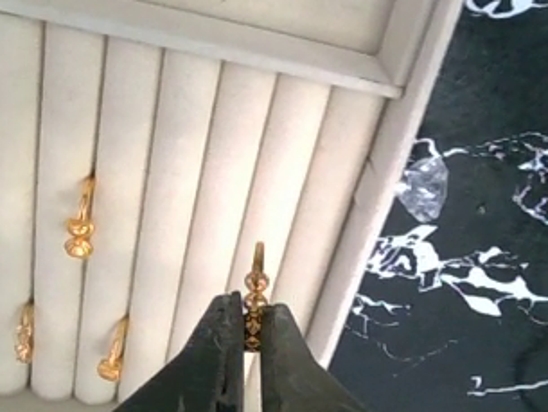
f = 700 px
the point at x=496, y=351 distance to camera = 10.4 inches
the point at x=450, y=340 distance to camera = 10.3 inches
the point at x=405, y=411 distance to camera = 3.4 inches
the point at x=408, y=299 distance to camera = 9.8 inches
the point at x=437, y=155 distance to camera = 8.5 inches
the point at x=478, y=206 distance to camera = 8.9 inches
